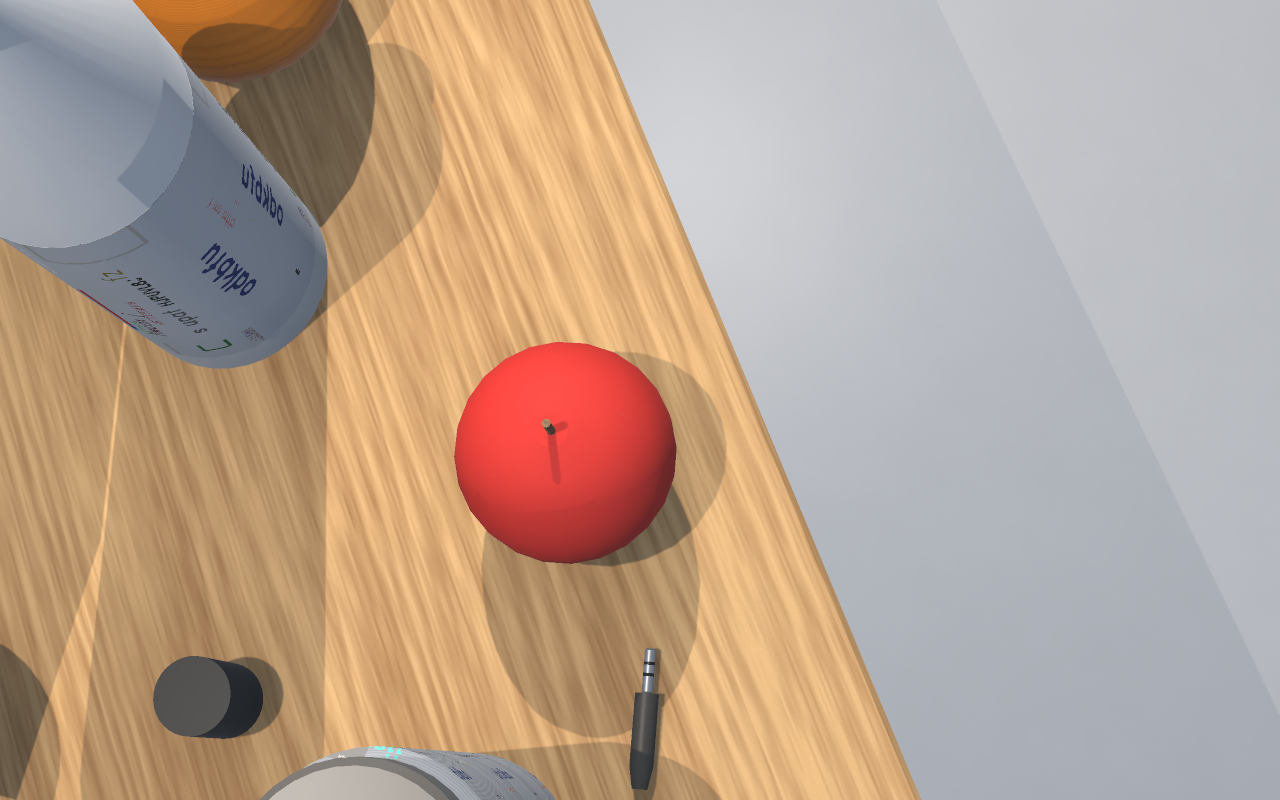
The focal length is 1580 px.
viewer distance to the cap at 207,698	48.0 centimeters.
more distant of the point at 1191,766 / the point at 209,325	The point at 1191,766.
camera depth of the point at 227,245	46.0 centimeters.
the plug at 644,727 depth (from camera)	49.0 centimeters.
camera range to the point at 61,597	52.4 centimeters.
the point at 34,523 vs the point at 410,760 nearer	The point at 410,760.
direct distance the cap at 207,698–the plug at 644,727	13.4 centimeters.
